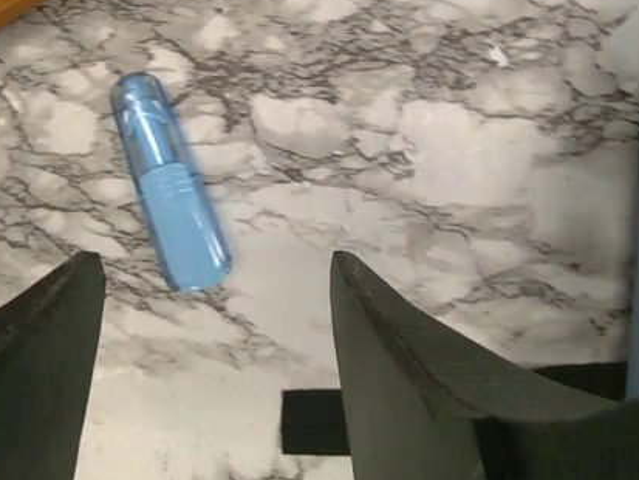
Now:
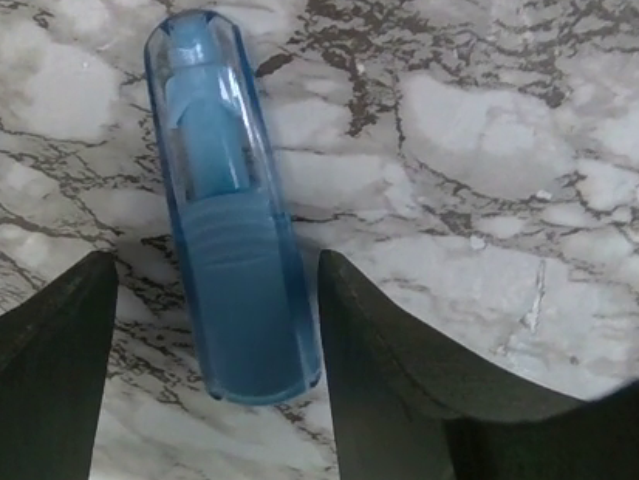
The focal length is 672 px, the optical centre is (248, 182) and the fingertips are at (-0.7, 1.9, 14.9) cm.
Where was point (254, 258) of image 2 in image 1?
[183, 203]
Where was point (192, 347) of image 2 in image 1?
[154, 268]
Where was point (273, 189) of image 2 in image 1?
[189, 166]
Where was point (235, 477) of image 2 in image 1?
[190, 355]
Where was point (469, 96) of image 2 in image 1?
[286, 103]
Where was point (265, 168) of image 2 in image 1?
[183, 154]
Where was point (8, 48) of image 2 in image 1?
[35, 107]
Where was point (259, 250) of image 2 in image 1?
[185, 198]
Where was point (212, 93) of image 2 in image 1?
[148, 113]
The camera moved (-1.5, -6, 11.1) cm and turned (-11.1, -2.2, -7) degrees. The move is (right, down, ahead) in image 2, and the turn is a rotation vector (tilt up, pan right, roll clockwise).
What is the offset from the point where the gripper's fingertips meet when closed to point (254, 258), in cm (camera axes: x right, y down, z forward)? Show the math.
In image 1: (183, 203)
Lens distortion: small
Without the rotation = (183, 203) rotated by (11.1, 2.2, 7) degrees = (214, 66)
Disparity in y = 66 - 258 = -192 px
Pixels from centre = 66 - 182 = -116 px
Depth = (focal length * move down - pixels from centre * move ahead) / disparity = (672 * (-6) - (-116) * 11.1) / (-192) = (-4032 - (-1287.6)) / (-192) = -2744.4 / (-192) = 14.3 cm
Right of the camera = (x - centre x) * depth / focal length = (254 - 248) * 14.3 / 672 = 0.1 cm
Down from the camera = (y - centre y) * depth / focal length = (258 - 182) * 14.3 / 672 = 1.6 cm
Offset = (right, down, depth) - fingertips = (0.1, 1.6, 14.3) - (-0.7, 1.9, 14.9) = (0.8, -0.3, -0.6) cm
Between the fingers? yes
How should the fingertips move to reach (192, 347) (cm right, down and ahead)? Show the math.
In image 1: (154, 268)
Lens distortion: small
Without the rotation = (154, 268) rotated by (11.1, 2.2, 7) degrees = (179, 127)
Disparity in y = 127 - 347 = -220 px
Pixels from centre = 127 - 182 = -55 px
Depth = (focal length * move down - pixels from centre * move ahead) / disparity = (672 * (-6) - (-55) * 11.1) / (-220) = (-4032 - (-610.5)) / (-220) = -3421.5 / (-220) = 15.6 cm
Right of the camera = (x - centre x) * depth / focal length = (192 - 248) * 15.6 / 672 = -1.3 cm
Down from the camera = (y - centre y) * depth / focal length = (347 - 182) * 15.6 / 672 = 3.8 cm
Offset = (right, down, depth) - fingertips = (-1.3, 3.8, 15.6) - (-0.7, 1.9, 14.9) = (-0.6, 1.9, 0.7) cm
Between the fingers? maybe
